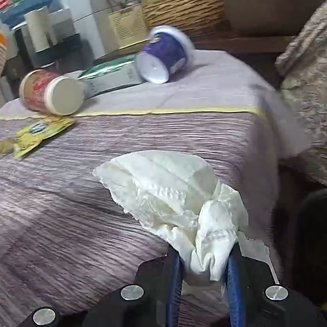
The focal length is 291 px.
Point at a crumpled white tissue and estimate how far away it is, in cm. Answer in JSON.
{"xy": [174, 194], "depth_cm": 11.6}
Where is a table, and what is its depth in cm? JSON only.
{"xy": [61, 200], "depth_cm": 24.2}
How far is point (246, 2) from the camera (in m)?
0.571
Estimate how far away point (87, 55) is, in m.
1.129
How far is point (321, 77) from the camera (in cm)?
58.1
